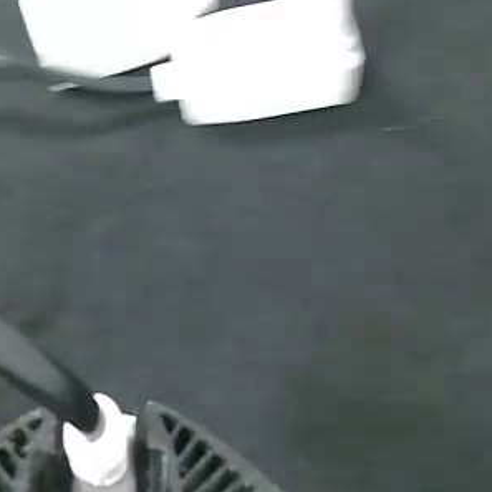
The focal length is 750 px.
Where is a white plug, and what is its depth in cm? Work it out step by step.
Pixel: (287, 55)
Endpoints: (172, 49), (351, 16)
Apparent size = √((351 - 172)² + (49 - 16)²) = 182 px
Real size ≈ 5.2 cm
Depth = focal length · real size / apparent size = 750 · 5.2 / 182 = 21.4 cm
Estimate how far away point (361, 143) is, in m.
0.222
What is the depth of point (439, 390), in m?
0.194
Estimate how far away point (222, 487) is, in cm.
11.0
